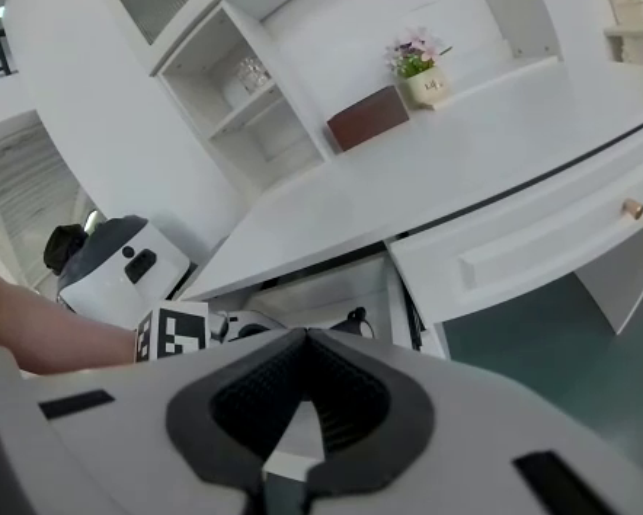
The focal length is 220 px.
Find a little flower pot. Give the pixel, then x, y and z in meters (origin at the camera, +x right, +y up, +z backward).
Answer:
(425,79), at (0.283, 0.457, -0.435)

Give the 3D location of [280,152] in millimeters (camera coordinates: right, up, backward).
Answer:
(-156, 395, -754)

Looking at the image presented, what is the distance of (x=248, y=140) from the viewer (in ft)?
2.30

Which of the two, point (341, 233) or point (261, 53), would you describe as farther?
point (261, 53)

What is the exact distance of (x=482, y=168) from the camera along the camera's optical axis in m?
0.20

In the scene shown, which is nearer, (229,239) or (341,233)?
(341,233)

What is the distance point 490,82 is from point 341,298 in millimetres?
628

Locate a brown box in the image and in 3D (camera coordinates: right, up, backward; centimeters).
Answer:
(364, 117), at (11.6, 36.1, -49.5)

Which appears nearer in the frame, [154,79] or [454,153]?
[454,153]

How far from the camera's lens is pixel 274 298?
1.667ft

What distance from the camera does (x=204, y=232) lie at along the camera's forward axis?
3.475 ft

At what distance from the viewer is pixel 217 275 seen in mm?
386

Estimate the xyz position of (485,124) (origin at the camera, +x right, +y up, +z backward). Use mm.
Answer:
(256, 194, -255)

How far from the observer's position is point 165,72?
39.5 cm

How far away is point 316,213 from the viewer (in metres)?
0.35

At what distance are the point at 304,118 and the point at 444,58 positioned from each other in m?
0.51

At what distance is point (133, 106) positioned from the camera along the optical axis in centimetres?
66.0

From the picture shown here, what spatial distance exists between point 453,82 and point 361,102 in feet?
1.07

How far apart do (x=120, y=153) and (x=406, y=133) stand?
53.40 inches
